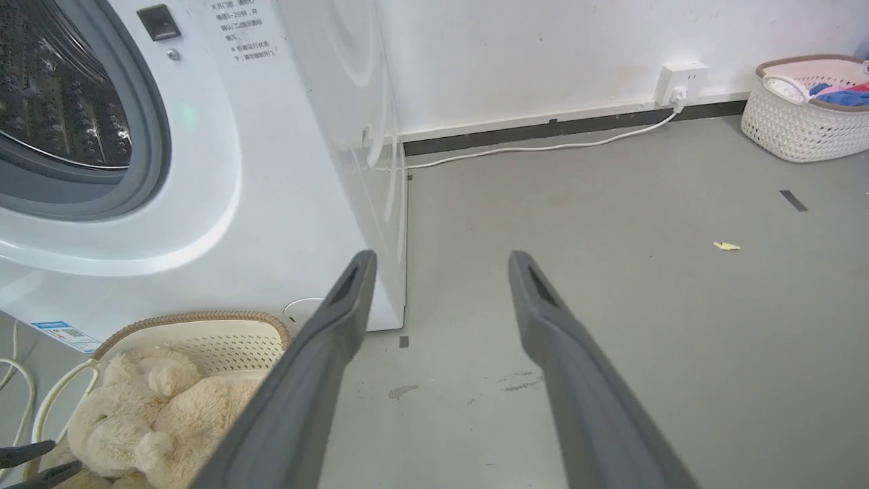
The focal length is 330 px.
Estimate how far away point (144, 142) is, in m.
0.299
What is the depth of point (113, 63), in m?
0.247
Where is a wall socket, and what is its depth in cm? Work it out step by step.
Pixel: (686, 73)
Edges: (657, 84), (706, 82)
Span in pixels = √((706 − 657)² + (84 − 82)²) = 49 px
Real span ≈ 11.1 cm
Depth = focal length × real span / span in pixels = 330 × 11.1 / 49 = 74.8 cm
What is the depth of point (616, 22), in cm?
69.3
